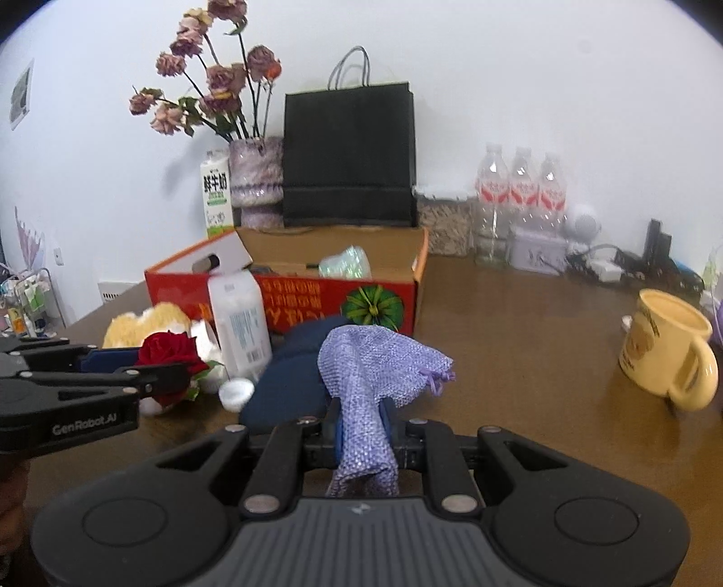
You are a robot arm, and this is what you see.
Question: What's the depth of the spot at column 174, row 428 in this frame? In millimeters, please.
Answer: 226

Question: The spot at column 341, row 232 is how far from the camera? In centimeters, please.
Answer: 51.2

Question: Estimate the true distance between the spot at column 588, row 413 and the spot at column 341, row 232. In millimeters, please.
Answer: 422

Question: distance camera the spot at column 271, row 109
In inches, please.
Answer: 25.4

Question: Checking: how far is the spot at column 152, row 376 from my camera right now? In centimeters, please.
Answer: 15.2

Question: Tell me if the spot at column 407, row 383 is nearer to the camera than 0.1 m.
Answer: No

